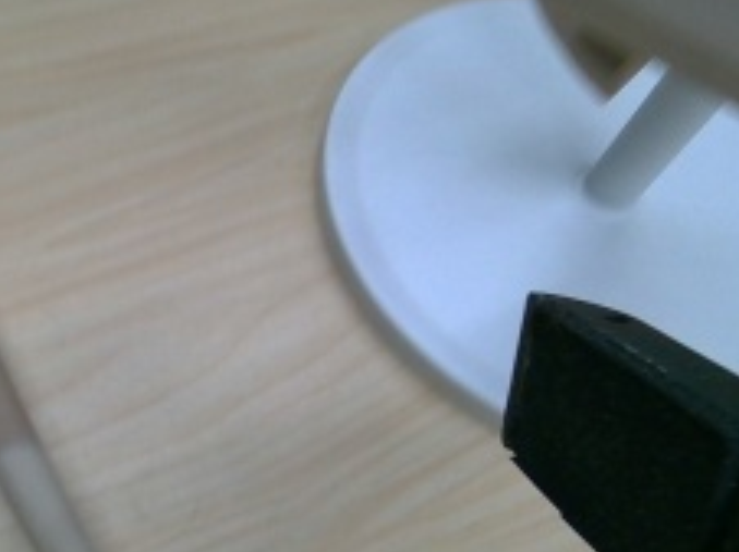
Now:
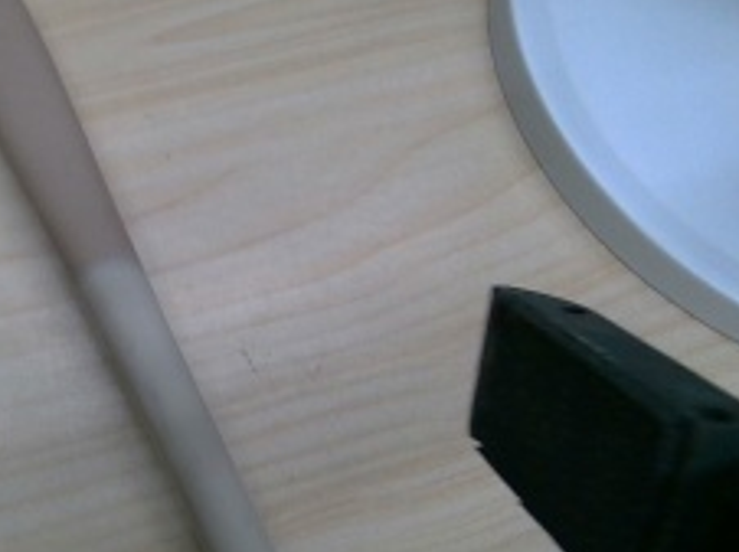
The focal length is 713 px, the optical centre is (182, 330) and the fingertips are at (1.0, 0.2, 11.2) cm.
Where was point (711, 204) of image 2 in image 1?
[496, 339]
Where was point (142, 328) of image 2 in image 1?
[42, 496]
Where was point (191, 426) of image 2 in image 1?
out of view
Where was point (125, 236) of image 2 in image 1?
[26, 420]
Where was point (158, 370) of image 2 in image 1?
[56, 532]
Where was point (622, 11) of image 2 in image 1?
[416, 188]
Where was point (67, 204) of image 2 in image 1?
out of view
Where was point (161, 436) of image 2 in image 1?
out of view
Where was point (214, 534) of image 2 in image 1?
out of view
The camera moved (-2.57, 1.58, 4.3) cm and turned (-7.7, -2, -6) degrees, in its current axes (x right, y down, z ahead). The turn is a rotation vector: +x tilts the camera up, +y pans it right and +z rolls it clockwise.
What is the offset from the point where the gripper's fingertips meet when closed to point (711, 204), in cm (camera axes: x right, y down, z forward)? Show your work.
Match in image 1: (496, 339)
Lens distortion: small
Without the rotation = (496, 339) rotated by (7.7, 2, 6) degrees = (530, 277)
Parallax in x = 530 - 711 = -181 px
Pixels from centre = 530 - 182 = 348 px
Depth = (focal length × move right - pixels from centre × move ahead) / parallax = (713 × (-2.57) - 348 × 4.3) / (-181) = (-1832.41 - 1496.4) / (-181) = -3328.81 / (-181) = 18.4 cm
Right of the camera ≈ 13.8 cm
Down from the camera ≈ -3.3 cm
From the fingertips = (right, down, depth) - fingertips = (13.8, -3.3, 18.4) - (1.0, 0.2, 11.2) = (12.8, -3.5, 7.2) cm
Is that point where the fingertips would close? no
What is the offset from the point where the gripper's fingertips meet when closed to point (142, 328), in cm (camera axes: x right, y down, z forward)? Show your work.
Match in image 1: (42, 496)
Lens distortion: small
Without the rotation = (42, 496) rotated by (7.7, 2, 6) degrees = (59, 383)
Parallax in x = 59 - 142 = -83 px
Pixels from centre = 59 - 182 = -123 px
Depth = (focal length × move right - pixels from centre × move ahead) / parallax = (713 × (-2.57) - (-123) × 4.3) / (-83) = (-1832.41 - (-528.9)) / (-83) = -1303.51 / (-83) = 15.7 cm
Right of the camera = (x - centre x) × depth / focal length = (142 - 182) × 15.7 / 713 = -0.9 cm
Down from the camera = (y - centre y) × depth / focal length = (328 - 330) × 15.7 / 713 = 0.0 cm
From the fingertips = (right, down, depth) - fingertips = (-0.9, 0.0, 15.7) - (1.0, 0.2, 11.2) = (-1.9, -0.2, 4.5) cm
Is that point where the fingertips would close? no
